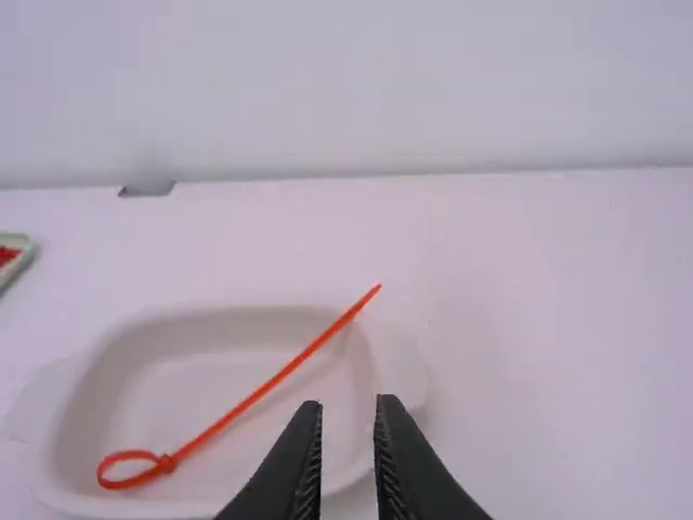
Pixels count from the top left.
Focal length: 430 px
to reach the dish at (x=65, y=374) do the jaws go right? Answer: no
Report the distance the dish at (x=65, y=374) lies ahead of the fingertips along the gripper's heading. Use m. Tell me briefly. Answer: About 0.131 meters.
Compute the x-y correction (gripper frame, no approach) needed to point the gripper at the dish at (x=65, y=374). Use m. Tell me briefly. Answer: The gripper should go 0.174 meters left and 0.099 meters down.
